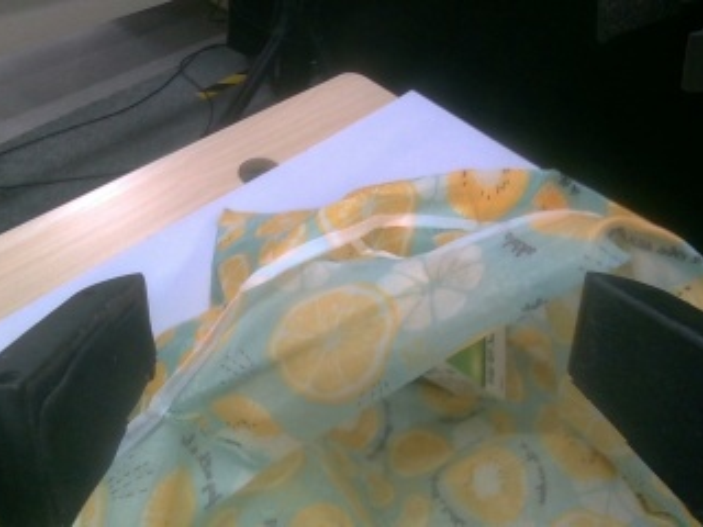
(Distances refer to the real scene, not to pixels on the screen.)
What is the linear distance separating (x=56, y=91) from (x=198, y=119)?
0.485 meters

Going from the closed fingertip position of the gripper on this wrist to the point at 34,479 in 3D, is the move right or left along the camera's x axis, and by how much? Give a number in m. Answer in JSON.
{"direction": "left", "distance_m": 0.040}

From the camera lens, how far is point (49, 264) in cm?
39.9

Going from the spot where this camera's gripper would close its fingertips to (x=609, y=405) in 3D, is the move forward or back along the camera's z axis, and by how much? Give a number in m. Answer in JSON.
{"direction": "back", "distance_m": 0.025}

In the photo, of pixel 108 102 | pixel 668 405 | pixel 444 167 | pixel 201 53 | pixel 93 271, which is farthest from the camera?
pixel 201 53

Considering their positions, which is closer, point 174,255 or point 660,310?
point 660,310

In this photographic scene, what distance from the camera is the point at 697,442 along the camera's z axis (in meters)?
0.071

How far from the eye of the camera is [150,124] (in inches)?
58.59

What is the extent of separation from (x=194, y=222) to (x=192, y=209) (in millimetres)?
47

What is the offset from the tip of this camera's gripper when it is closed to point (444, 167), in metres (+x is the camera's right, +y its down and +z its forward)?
(0.102, -0.114, 0.428)

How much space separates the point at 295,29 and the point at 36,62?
0.934 metres

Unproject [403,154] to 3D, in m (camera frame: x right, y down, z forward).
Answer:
(0.057, -0.122, 0.543)

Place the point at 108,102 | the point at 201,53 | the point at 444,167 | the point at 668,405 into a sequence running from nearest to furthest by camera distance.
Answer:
1. the point at 668,405
2. the point at 444,167
3. the point at 108,102
4. the point at 201,53

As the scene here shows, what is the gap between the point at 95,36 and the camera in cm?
172.1

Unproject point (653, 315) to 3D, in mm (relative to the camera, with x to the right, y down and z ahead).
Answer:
(48, 8, 79)

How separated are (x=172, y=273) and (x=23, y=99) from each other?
1489mm

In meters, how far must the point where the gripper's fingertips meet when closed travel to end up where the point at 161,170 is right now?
0.448

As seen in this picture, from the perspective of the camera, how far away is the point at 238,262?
36.5 centimetres

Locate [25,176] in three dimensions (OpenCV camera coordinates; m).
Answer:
(-0.918, -0.244, 1.266)

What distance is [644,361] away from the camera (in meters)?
0.080

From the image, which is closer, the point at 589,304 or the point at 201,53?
the point at 589,304

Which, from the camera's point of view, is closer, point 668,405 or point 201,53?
point 668,405

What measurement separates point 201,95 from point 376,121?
1.252 meters

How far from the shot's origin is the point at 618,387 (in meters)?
0.086

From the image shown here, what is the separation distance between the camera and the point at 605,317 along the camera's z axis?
0.090 meters

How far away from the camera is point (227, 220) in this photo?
412 millimetres

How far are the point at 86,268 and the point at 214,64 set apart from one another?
1.549 meters
